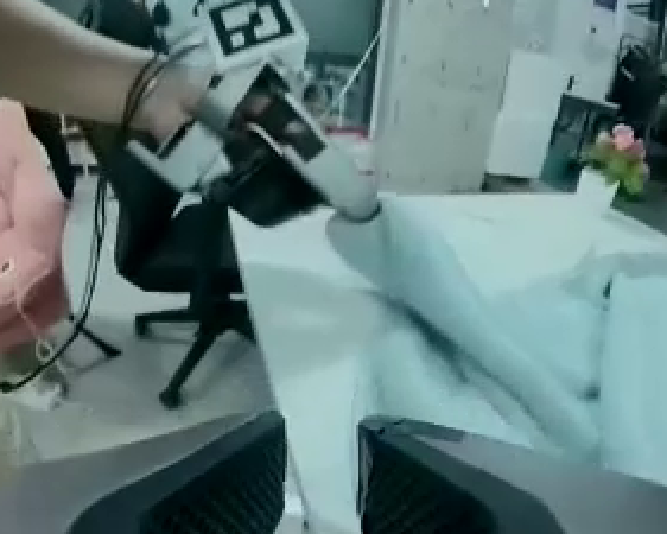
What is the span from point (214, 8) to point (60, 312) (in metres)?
1.074

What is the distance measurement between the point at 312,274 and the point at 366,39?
3273mm

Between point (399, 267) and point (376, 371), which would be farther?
point (399, 267)

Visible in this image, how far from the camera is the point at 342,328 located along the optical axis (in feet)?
0.817

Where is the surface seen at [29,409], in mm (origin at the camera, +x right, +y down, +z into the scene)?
(-949, 466, 888)

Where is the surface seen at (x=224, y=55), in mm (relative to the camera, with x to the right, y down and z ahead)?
(-71, -137, 204)

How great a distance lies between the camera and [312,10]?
271.0cm

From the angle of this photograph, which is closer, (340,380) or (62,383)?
(340,380)

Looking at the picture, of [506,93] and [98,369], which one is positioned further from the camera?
[506,93]

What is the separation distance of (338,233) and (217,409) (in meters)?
0.969

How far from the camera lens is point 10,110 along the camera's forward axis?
94.8 centimetres

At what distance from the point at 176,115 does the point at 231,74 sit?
60 millimetres

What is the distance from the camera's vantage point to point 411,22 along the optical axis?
2204 mm

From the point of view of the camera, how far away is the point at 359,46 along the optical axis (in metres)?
2.866

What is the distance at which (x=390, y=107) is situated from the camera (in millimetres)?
2519

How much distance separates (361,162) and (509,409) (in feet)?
8.821

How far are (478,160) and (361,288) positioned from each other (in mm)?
2847

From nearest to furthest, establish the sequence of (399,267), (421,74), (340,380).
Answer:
(340,380) → (399,267) → (421,74)

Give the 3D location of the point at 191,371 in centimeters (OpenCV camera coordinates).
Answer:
(-42.5, 31.8, 101.8)

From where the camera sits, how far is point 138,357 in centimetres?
114.9

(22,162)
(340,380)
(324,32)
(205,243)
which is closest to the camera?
(340,380)

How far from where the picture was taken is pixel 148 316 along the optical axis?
1.212 metres

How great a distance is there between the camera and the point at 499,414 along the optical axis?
194 millimetres
